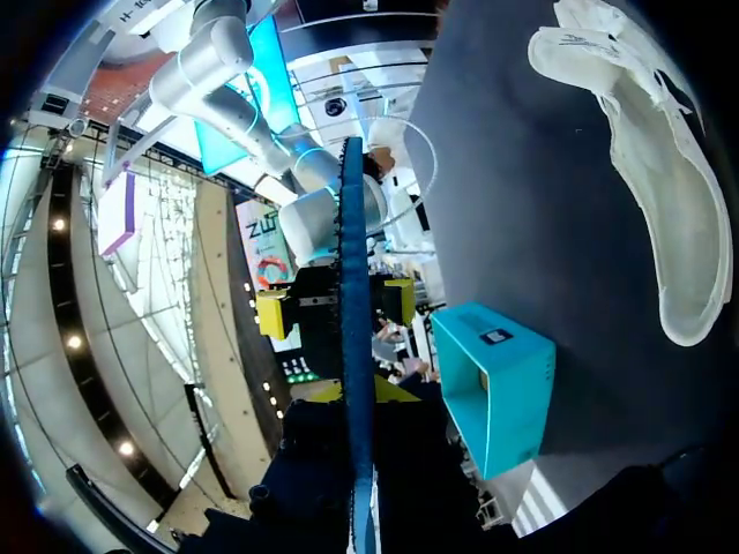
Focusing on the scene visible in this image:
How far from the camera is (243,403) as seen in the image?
4.73 m

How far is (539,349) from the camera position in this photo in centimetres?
31.5

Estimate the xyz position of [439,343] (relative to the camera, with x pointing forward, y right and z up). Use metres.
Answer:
(0.677, 0.210, -0.177)

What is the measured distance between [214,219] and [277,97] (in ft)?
16.82

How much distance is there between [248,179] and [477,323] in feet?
17.69

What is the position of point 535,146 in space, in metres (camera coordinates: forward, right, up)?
(0.244, 0.238, 0.194)

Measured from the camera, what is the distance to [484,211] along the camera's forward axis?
18.52 inches

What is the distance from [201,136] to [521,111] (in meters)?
1.56

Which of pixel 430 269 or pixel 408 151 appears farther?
pixel 430 269

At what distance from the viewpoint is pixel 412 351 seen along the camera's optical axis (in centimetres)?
305.1

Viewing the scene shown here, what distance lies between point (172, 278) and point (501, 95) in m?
5.62

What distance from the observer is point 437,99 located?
1.539 ft

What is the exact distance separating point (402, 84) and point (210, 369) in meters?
5.81

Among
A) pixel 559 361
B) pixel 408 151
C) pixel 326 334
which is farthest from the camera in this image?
pixel 408 151

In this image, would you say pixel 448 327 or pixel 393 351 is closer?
pixel 448 327

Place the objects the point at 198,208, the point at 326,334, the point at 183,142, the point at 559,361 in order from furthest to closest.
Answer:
the point at 198,208 → the point at 183,142 → the point at 559,361 → the point at 326,334

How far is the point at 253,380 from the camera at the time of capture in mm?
5381

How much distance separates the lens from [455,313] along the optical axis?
0.61m

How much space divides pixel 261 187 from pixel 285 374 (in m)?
5.16

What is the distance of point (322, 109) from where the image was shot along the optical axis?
3.17m

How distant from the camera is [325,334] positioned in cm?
22.1

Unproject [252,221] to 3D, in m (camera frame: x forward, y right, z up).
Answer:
(5.827, -3.048, 1.639)

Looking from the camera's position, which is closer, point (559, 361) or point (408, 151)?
point (559, 361)
